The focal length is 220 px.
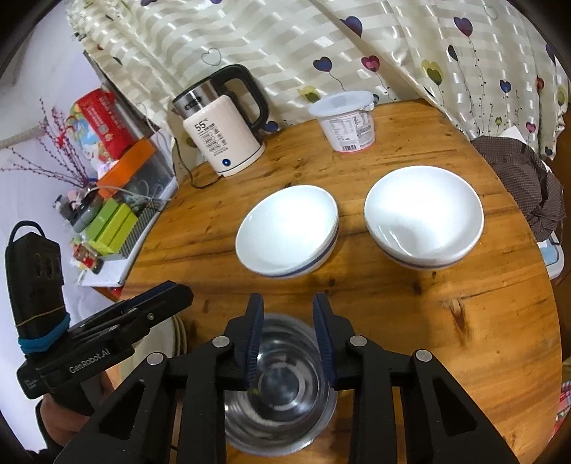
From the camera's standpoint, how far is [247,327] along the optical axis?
89 mm

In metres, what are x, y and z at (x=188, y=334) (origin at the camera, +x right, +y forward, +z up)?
(-0.135, 0.265, -0.128)

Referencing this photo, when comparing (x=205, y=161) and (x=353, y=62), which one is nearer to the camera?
(x=353, y=62)

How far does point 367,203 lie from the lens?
0.617 ft

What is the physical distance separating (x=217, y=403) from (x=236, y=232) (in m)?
0.317

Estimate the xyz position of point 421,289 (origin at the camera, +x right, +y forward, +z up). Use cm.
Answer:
(13.0, 17.6, -4.4)

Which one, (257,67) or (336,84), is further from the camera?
(336,84)

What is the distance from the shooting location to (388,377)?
56mm

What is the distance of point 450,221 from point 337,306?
0.472 ft

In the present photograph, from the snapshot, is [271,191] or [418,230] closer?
[418,230]

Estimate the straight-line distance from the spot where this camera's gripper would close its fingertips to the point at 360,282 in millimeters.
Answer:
112

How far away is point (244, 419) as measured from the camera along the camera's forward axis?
154 mm

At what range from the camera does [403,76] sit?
1.086 ft

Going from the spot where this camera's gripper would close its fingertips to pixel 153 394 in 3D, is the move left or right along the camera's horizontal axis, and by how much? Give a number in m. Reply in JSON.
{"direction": "left", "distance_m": 0.041}

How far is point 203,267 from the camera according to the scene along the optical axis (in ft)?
1.104

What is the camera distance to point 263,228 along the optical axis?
253 mm

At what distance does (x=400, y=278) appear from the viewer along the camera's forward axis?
0.634 ft

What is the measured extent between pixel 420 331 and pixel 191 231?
0.424m

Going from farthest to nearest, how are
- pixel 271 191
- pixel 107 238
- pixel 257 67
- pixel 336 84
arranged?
pixel 107 238, pixel 336 84, pixel 257 67, pixel 271 191

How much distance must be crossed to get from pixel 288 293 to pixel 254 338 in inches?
6.21

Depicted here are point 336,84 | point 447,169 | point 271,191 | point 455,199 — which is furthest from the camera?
point 336,84

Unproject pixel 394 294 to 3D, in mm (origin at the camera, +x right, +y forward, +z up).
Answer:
(104, 187, -49)

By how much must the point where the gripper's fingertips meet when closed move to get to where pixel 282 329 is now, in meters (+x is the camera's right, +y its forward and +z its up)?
(-0.004, 0.053, -0.039)

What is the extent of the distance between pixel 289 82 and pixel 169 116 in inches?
14.06

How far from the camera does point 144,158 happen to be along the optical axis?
0.630 metres

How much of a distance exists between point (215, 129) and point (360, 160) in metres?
0.311

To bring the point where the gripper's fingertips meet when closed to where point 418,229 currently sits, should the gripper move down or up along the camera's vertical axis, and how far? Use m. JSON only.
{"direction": "up", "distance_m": 0.049}
